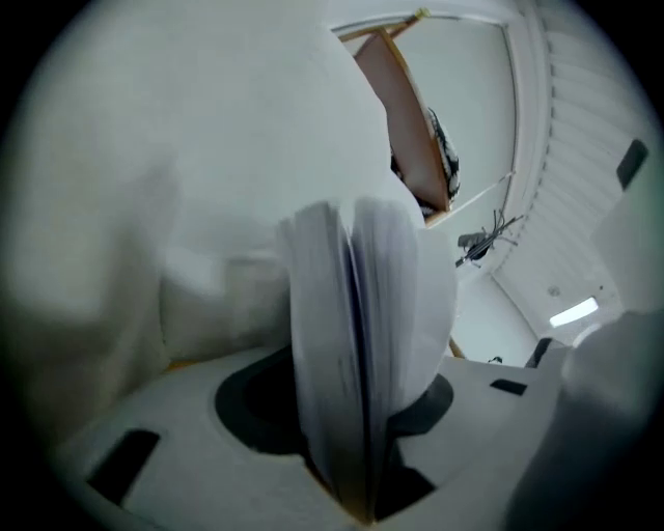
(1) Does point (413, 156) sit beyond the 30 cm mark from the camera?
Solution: yes
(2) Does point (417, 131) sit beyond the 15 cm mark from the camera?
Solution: yes
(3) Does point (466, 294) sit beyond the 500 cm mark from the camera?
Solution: no
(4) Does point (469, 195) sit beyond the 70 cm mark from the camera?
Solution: yes
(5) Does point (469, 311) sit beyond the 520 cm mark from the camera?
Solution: no
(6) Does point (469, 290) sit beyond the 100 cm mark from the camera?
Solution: yes
